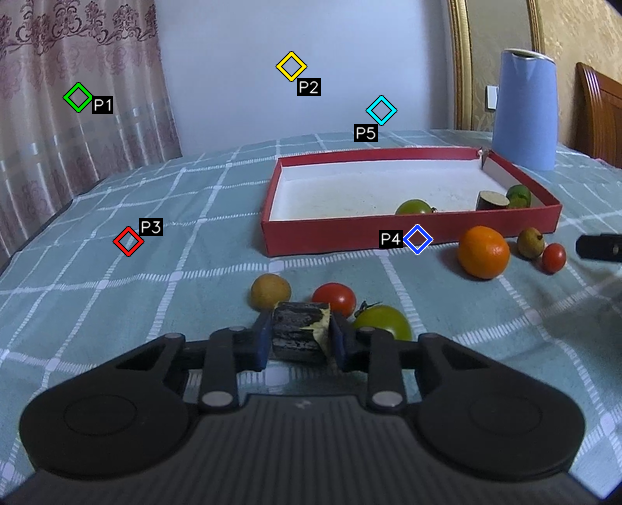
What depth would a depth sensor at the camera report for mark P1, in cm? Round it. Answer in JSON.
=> {"estimate_cm": 65}
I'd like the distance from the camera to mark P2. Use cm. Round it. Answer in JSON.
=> {"estimate_cm": 98}
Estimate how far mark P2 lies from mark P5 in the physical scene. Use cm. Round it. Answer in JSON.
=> {"estimate_cm": 40}
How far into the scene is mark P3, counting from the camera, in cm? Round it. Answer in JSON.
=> {"estimate_cm": 30}
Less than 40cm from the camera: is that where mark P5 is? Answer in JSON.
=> {"estimate": false}
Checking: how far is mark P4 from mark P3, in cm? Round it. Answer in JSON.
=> {"estimate_cm": 31}
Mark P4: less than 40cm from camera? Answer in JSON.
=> {"estimate": true}
